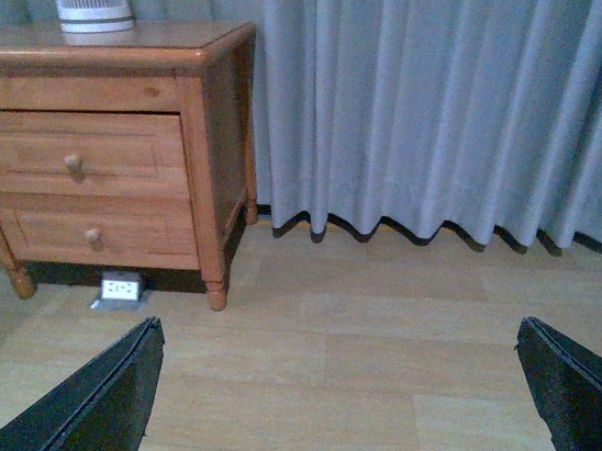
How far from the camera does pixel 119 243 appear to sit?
0.783 meters

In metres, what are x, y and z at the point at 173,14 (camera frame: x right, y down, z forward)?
(-0.249, -0.409, 0.853)

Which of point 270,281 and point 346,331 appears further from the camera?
point 270,281

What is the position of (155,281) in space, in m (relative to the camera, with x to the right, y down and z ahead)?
(-0.326, 0.126, 0.976)

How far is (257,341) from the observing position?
2.684ft

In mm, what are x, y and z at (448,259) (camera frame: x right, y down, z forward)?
(354, 82, 1045)

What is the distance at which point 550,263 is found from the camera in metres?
1.024

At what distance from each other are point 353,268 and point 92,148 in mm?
597

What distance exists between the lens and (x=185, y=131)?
2.209 ft

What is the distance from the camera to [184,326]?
2.808 ft

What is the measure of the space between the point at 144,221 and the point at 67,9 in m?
0.398

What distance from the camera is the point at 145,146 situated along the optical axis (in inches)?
27.48

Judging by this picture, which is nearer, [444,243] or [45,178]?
[45,178]

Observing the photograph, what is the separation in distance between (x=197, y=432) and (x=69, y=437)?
65.9 cm

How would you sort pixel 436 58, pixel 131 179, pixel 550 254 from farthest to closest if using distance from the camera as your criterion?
1. pixel 550 254
2. pixel 436 58
3. pixel 131 179

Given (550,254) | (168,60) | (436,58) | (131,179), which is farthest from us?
(550,254)

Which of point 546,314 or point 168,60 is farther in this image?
point 546,314

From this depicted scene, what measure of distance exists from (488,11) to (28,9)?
0.911 metres

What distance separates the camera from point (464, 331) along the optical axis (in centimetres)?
83.6

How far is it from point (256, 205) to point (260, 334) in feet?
1.330

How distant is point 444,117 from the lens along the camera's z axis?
2.855ft

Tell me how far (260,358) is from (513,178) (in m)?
0.618

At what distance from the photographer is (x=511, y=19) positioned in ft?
2.649
